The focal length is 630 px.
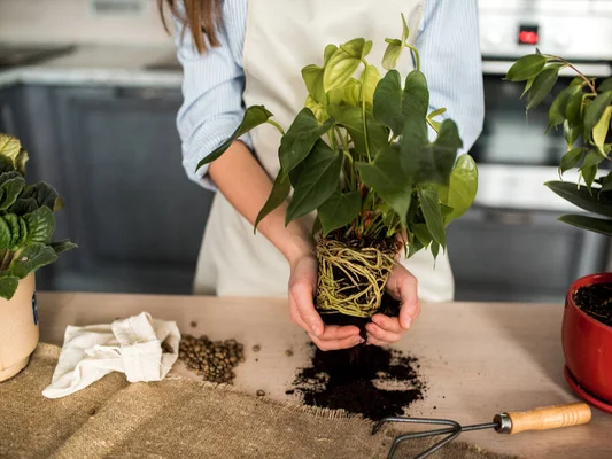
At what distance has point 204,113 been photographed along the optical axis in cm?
107

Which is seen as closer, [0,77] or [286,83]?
[286,83]

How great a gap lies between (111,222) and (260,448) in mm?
1753

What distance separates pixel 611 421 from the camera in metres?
0.75

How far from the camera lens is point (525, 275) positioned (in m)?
2.12

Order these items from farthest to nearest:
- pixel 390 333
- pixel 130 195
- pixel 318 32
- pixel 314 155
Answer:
pixel 130 195 > pixel 318 32 > pixel 390 333 > pixel 314 155

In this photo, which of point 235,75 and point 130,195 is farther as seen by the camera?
point 130,195

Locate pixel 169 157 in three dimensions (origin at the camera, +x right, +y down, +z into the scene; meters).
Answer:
(-0.47, -0.25, 2.20)

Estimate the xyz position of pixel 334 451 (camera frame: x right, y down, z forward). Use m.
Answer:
(0.03, 0.25, 0.70)

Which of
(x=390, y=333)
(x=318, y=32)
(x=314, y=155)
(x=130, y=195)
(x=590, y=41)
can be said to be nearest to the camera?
(x=314, y=155)

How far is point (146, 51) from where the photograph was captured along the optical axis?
2.36 meters

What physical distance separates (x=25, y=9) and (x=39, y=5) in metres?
0.06

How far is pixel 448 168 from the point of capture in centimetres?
50

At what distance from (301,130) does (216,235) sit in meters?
0.66

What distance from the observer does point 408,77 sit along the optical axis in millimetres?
657

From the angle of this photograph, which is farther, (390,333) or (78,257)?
(78,257)

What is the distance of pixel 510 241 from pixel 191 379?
4.91 ft

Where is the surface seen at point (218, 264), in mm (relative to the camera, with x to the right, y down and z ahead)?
(-174, 70, 1262)

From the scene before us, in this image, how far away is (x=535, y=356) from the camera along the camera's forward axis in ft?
2.92

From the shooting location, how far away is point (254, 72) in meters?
1.09

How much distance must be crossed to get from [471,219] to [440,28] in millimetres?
1128

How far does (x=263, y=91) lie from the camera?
1111 millimetres

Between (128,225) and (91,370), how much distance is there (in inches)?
61.2
